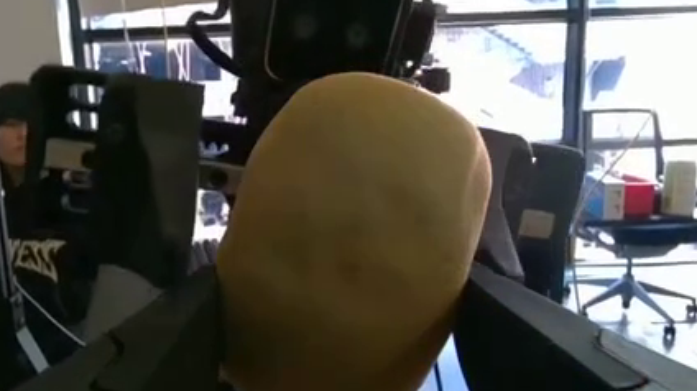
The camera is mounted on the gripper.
Of the point at x=295, y=189 and the point at x=64, y=186, which lies nearer to the camera?
Should be the point at x=295, y=189.
Of the point at x=327, y=124 and the point at x=600, y=375, which lies nearer to the camera?
Should be the point at x=600, y=375.
Of the point at x=646, y=312 and the point at x=332, y=235, which lies nearer to the camera?
Should be the point at x=332, y=235.
The point at x=655, y=124 — depth?
That's 336.1 cm.
Straight-line distance, the point at x=600, y=375 to the point at x=332, y=235?
Approximately 4.3 cm.
Using depth, how far is the point at x=655, y=124 from the point at x=327, y=124?
Approximately 376.4 cm.
